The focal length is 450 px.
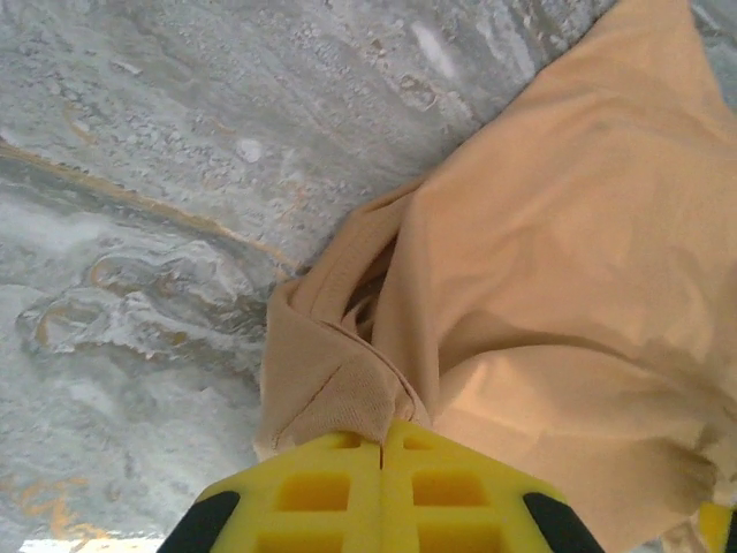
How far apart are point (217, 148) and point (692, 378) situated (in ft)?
1.088

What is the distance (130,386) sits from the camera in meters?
0.174

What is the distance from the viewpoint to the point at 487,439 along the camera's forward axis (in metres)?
0.238

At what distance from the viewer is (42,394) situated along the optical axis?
0.529 ft

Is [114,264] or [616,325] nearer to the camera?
[114,264]

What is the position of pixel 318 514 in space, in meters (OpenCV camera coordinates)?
(-0.007, 0.031, 0.059)

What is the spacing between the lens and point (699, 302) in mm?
309

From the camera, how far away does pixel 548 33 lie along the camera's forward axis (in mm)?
273

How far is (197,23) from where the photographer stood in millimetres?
183

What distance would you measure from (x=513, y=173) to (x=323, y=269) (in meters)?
0.119

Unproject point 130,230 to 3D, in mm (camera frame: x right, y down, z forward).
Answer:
(-94, -18, 174)

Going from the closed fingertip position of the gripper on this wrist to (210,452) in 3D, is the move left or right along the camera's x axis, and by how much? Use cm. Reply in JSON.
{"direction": "left", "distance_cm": 7.0}

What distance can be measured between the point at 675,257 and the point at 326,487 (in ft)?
1.031

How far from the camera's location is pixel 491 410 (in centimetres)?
23.7

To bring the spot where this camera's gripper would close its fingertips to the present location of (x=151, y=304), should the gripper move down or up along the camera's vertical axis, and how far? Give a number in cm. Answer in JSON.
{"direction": "up", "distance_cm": 2.4}

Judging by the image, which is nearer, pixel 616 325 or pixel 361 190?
pixel 361 190

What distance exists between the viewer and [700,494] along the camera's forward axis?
0.959ft

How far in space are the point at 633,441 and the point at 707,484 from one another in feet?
0.230

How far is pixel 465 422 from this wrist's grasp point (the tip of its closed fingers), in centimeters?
15.0

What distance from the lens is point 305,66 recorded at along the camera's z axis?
0.204m

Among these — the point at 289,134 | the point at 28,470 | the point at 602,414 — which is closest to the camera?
the point at 28,470

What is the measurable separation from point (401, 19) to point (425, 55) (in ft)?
0.070

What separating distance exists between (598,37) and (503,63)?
76 millimetres

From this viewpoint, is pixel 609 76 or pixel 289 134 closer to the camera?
pixel 289 134

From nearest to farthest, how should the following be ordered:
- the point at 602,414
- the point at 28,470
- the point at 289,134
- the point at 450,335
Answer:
the point at 28,470
the point at 289,134
the point at 450,335
the point at 602,414

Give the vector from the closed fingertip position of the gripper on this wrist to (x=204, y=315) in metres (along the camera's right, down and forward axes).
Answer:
(-0.071, -0.019, 0.093)

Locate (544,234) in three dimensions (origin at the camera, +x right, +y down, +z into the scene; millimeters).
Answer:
(96, -24, 255)
